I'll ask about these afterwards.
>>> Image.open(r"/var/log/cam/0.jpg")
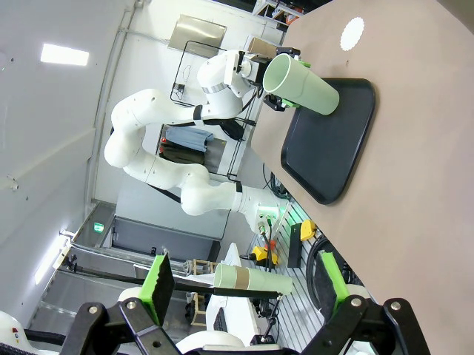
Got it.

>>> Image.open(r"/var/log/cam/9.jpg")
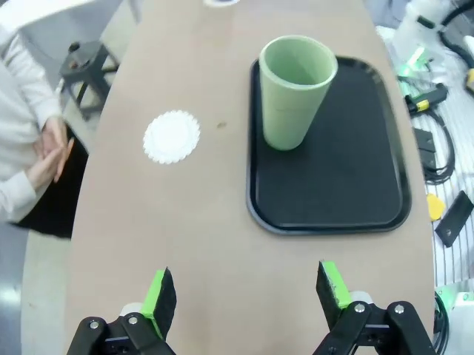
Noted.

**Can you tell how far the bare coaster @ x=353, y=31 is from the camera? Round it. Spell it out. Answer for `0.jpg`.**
Fifty-three centimetres

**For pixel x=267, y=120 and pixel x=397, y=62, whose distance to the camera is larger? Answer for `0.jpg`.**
Pixel x=267, y=120

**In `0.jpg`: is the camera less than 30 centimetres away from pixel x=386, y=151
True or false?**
False

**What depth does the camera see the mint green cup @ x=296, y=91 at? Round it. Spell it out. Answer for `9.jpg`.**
Twenty-seven centimetres

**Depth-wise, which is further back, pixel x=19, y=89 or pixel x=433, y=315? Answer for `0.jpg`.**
Pixel x=19, y=89

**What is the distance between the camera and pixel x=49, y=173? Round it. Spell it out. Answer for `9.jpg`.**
Forty-seven centimetres

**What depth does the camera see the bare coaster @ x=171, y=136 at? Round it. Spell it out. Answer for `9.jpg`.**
Forty-four centimetres

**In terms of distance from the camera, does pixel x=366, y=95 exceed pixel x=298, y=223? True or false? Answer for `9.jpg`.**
True

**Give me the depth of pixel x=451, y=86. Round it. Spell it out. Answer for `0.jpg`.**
Twenty-seven centimetres

